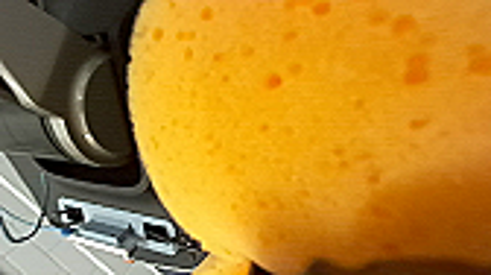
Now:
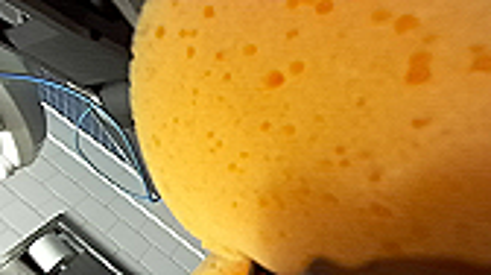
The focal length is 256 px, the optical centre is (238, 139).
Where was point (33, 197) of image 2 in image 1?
out of view
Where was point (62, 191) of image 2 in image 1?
out of view
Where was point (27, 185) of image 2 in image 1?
out of view
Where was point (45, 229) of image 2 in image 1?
out of view
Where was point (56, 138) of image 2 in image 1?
out of view
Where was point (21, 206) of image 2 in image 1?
out of view
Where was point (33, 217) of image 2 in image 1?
out of view
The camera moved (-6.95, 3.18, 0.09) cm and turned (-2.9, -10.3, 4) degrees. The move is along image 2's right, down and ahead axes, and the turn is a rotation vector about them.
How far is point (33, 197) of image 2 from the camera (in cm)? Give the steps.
Match in image 1: out of view, so can't triangulate
Estimated depth ≈ 101.0 cm
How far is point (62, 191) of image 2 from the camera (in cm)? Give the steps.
Match in image 1: out of view, so can't triangulate
Estimated depth ≈ 105.6 cm
